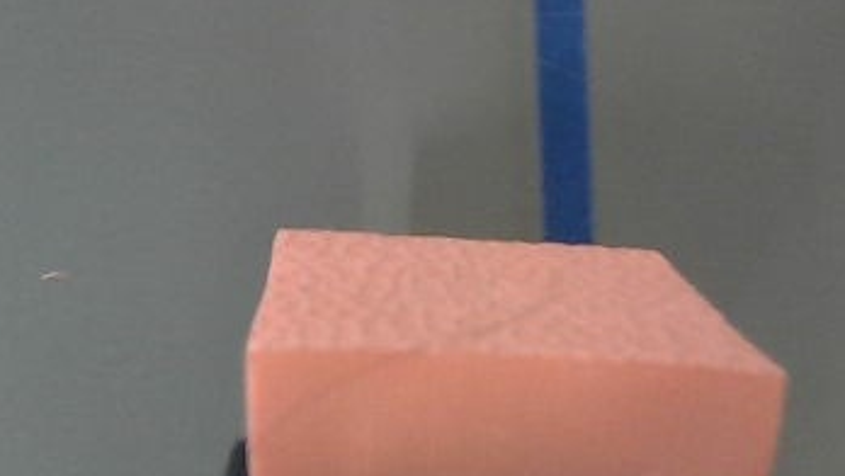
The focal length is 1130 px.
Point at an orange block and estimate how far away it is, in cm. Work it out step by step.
Location: (515, 440)
Opposite edges: (251, 450), (775, 450)
Size in the image = 775 - 251 = 524 px
Actual size ≈ 5.7 cm
Distance from the camera = focal length × actual size / size in the image = 1130 × 5.7 / 524 = 12.3 cm
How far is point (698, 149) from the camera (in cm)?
22.4
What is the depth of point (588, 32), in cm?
22.5
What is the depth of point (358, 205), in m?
0.227
